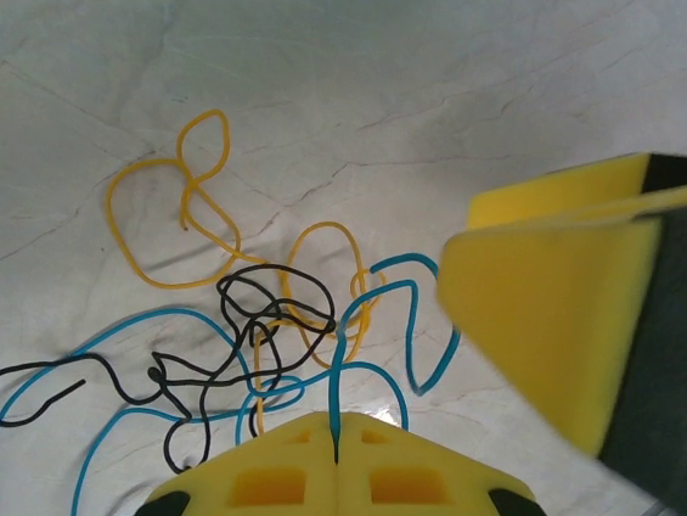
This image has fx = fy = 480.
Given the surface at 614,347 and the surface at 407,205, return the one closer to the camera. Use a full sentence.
Of the surface at 407,205 and the surface at 614,347, the one nearer the lens is the surface at 614,347.
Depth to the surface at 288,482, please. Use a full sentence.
The distance between the lens and the surface at 288,482 is 71 mm.
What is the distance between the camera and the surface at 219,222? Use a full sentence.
From the lens, the surface at 219,222 is about 194 mm away.
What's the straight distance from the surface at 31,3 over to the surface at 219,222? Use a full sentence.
The actual distance between the surface at 31,3 and the surface at 219,222 is close to 104 mm.
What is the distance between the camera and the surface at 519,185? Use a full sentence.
In this image, the depth of the surface at 519,185 is roughly 176 mm.
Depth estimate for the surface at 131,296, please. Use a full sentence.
Along the camera's viewing axis, the surface at 131,296 is 182 mm out.
